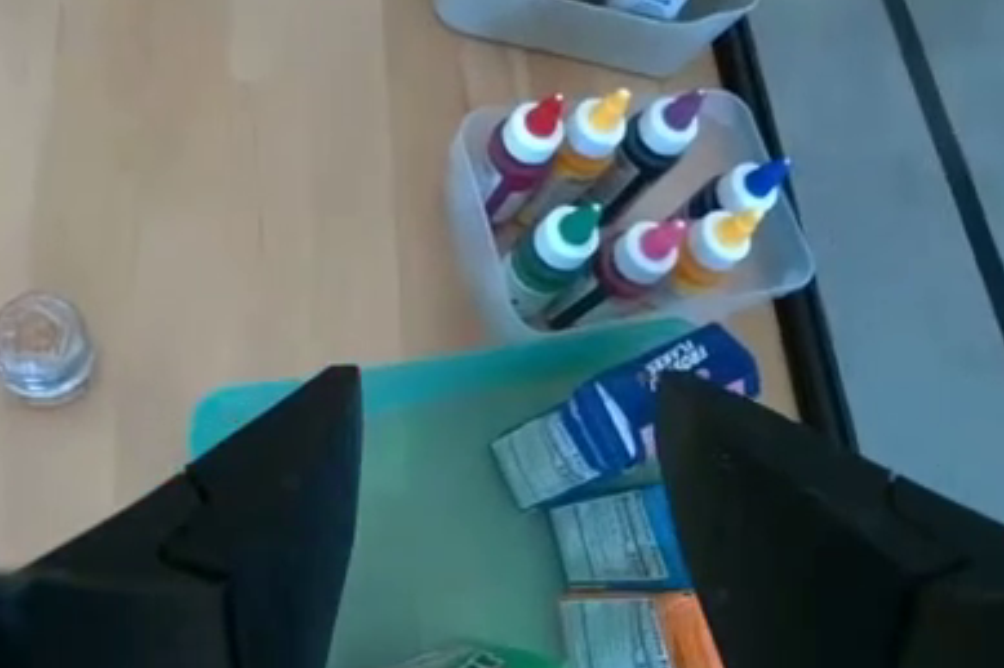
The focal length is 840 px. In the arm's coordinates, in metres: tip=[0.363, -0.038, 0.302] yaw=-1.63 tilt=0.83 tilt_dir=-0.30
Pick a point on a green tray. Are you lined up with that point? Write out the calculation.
Green tray: pixel (452, 579)
Spot straight below the gripper: (291, 585)
Gap right in the image ≈ 0.078 m
Gap up in the image ≈ 0.005 m
Image right, in the arm's axes = (cos(yaw), sin(yaw)) = (cos(-1.63), sin(-1.63)) = (-0.059, -0.998)
Image up, in the arm's axes = (-sin(yaw), cos(yaw)) = (0.998, -0.059)
Move = gap right × image right + gap up × image up = 0.078 × (-0.059, -0.998) + 0.005 × (0.998, -0.059) = (0.000, -0.078) m
Target = tip + move = (0.363, -0.038) + (0.000, -0.078) = (0.363, -0.116) m
Distance to move = √(0.000² + (-0.078)²) = 0.078 m
Lined up (within 0.02 m)? 0.078 ≥ 0.02, so no
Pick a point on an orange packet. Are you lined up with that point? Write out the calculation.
Orange packet: pixel (641, 651)
Spot straight below the gripper: (291, 585)
Gap right in the image ≈ 0.133 m
Gap up in the image ≈ -0.028 m
Image right, in the arm's axes = (cos(yaw), sin(yaw)) = (cos(-1.63), sin(-1.63)) = (-0.059, -0.998)
Image up, in the arm's axes = (-sin(yaw), cos(yaw)) = (0.998, -0.059)
Move = gap right × image right + gap up × image up = 0.133 × (-0.059, -0.998) + (-0.028) × (0.998, -0.059) = (-0.036, -0.131) m
Target = tip + move = (0.363, -0.038) + (-0.036, -0.131) = (0.327, -0.169) m
Distance to move = √((-0.036)² + (-0.131)²) = 0.136 m
Lined up (within 0.02 m)? 0.136 ≥ 0.02, so no
